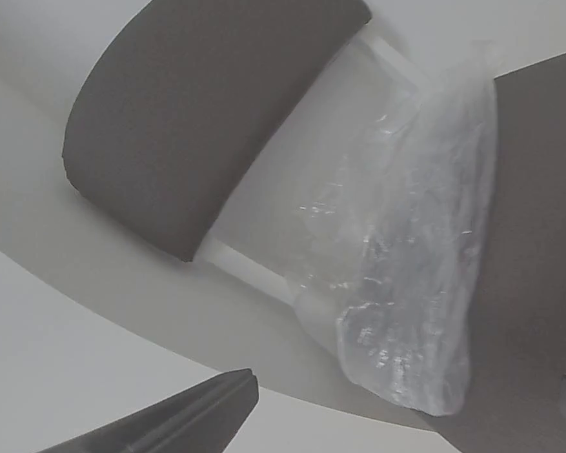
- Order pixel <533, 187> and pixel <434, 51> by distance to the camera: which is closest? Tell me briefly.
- Closer: pixel <533, 187>
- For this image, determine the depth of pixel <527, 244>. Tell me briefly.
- Depth: 191 millimeters.
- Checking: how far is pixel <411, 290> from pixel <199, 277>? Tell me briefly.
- I'd say 224 millimeters.
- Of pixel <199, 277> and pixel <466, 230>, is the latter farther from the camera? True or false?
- False
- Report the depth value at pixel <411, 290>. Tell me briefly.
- Around 226 millimeters.
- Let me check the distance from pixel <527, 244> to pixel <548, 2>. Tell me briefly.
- The distance is about 599 millimeters.
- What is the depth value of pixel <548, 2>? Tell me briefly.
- About 422 millimeters from the camera.
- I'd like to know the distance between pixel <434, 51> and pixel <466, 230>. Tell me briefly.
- The distance is about 383 millimeters.
